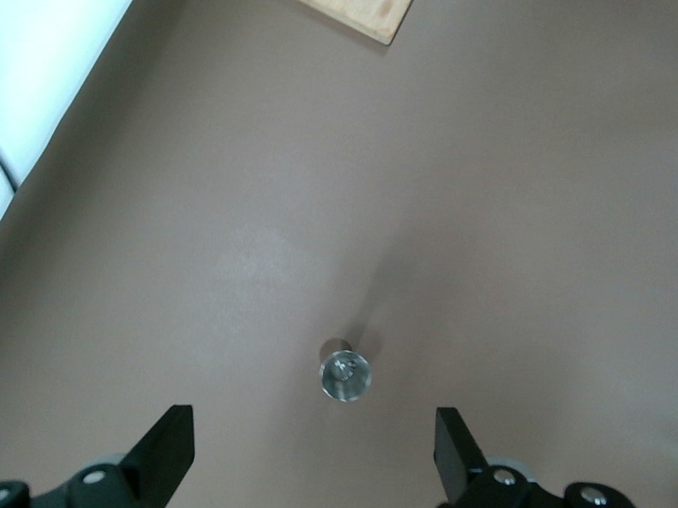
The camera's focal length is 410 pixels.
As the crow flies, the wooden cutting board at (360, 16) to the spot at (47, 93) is 369 mm.
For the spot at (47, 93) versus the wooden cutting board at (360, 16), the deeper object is the wooden cutting board at (360, 16).
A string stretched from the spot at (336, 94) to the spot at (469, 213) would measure 228 mm.
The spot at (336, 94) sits 520 mm from the camera.
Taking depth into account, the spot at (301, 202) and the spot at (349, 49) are 210 mm apart.
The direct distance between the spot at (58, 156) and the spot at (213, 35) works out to 238 mm.
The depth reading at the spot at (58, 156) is 485 mm.
